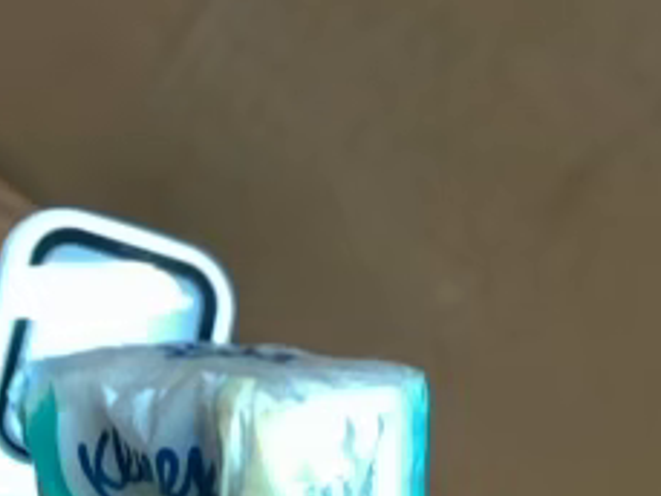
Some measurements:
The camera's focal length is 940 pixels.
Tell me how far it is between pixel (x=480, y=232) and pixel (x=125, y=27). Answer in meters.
0.159m
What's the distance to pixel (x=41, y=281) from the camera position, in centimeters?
32.2cm
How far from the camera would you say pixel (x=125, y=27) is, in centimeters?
37.0cm
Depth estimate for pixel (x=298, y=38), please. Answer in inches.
13.6in
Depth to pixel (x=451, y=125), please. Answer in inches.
13.5in
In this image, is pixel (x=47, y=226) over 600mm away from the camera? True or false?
False
